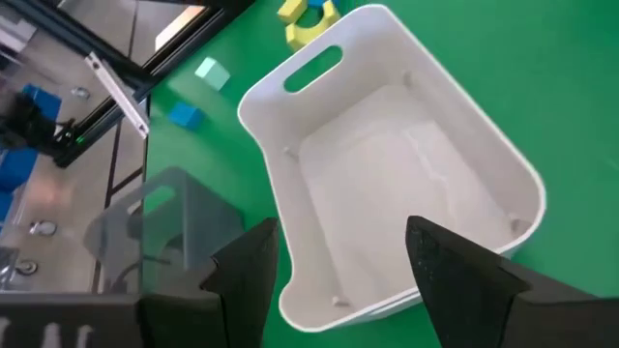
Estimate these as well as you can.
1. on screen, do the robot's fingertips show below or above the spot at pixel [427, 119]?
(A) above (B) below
B
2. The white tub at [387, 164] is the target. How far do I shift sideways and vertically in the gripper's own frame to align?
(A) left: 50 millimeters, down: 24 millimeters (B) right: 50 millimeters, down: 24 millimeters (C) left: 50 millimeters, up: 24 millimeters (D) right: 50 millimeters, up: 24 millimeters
B
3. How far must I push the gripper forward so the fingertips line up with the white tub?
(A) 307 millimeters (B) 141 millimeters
B
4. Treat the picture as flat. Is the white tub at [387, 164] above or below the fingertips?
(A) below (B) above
B
